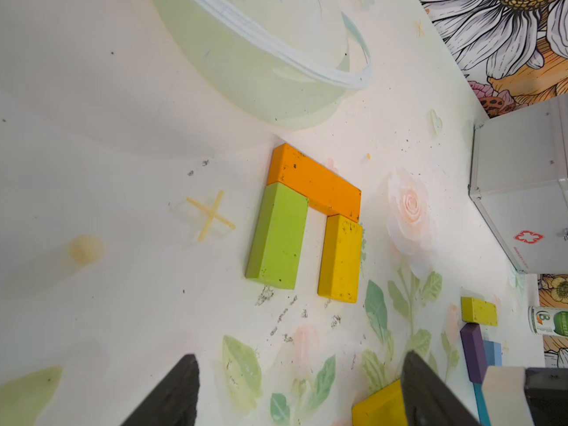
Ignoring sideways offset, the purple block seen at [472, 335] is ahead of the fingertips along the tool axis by 0.20 m.
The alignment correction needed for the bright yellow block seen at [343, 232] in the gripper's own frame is 0.03 m to the right and 0.03 m down.
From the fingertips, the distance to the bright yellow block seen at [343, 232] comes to 0.14 m.
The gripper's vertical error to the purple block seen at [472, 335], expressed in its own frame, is 0.21 m down.
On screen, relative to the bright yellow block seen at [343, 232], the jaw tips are lower.
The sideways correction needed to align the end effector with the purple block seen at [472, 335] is 0.21 m to the right.
